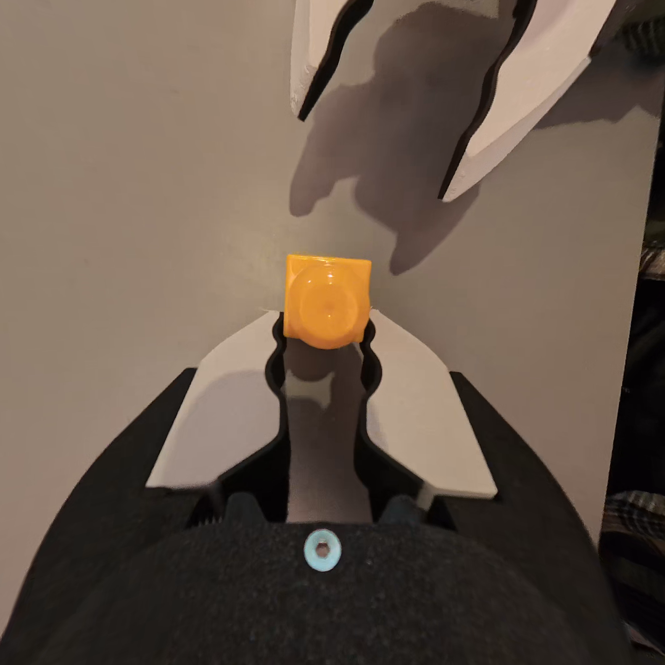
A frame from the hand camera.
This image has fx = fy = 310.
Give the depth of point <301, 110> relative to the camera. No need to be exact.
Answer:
About 13 centimetres.
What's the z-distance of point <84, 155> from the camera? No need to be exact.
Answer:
About 17 centimetres.
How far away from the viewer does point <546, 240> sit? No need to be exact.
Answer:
About 22 centimetres.
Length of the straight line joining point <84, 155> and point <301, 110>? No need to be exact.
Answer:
About 14 centimetres.
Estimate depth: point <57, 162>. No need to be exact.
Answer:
About 17 centimetres.
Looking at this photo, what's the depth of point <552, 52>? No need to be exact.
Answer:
About 10 centimetres.
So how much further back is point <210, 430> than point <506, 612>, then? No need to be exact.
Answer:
About 3 centimetres.
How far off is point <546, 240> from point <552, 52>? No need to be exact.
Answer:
About 15 centimetres.
